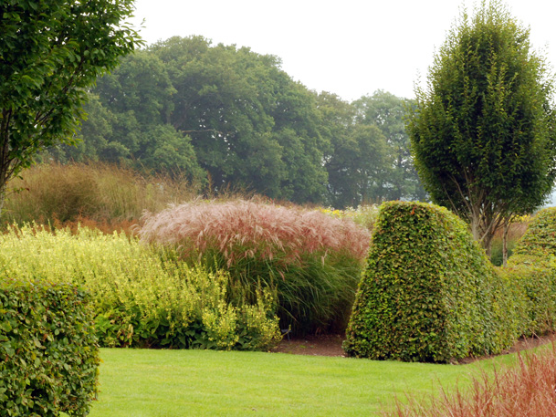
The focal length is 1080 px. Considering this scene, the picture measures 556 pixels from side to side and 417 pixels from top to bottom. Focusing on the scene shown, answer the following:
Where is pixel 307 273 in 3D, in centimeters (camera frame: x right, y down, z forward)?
(42, 93, 1546)

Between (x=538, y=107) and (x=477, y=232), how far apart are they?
3.08 m

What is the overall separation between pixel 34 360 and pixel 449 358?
24.0ft

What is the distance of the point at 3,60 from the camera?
8.04 m

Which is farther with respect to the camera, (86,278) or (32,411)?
(86,278)

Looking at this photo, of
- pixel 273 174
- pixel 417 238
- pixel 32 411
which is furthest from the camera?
pixel 273 174

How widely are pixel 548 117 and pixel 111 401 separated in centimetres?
1550

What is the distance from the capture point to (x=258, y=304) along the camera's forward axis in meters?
14.2

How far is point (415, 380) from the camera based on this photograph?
10.4 meters

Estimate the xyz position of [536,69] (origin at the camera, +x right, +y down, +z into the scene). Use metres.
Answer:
(5.16, -2.77, 21.49)

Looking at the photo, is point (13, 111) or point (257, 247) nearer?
point (13, 111)

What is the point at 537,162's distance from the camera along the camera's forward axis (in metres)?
20.5

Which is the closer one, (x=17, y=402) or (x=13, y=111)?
(x=17, y=402)

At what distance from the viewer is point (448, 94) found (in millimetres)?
21696

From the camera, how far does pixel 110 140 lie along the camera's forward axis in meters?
67.2

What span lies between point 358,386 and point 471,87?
1244 centimetres

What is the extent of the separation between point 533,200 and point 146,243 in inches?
334

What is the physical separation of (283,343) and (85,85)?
23.2 feet

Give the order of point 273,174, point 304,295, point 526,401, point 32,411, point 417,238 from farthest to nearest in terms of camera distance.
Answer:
point 273,174 → point 304,295 → point 417,238 → point 32,411 → point 526,401

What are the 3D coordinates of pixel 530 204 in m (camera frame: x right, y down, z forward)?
(5.15, -0.07, 21.93)

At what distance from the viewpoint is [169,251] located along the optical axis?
54.6 ft

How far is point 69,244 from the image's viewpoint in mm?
17820

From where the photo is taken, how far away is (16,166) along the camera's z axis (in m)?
8.81
